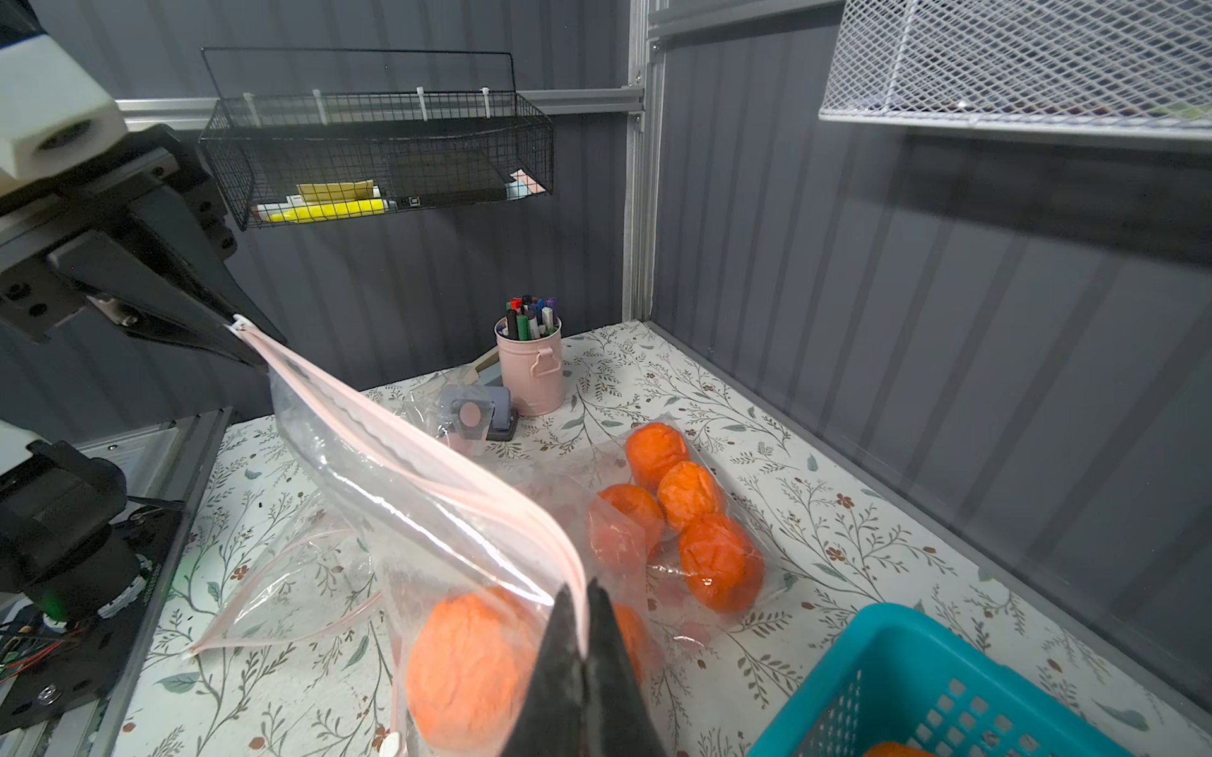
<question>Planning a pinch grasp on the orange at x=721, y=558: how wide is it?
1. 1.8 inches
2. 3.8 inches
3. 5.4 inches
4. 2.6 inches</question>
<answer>4</answer>
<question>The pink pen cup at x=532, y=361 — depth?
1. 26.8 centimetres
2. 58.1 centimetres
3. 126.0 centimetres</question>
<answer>2</answer>
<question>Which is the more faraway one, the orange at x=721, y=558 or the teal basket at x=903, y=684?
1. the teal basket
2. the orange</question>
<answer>2</answer>
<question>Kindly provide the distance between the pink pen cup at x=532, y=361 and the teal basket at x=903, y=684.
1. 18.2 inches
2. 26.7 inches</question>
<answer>1</answer>
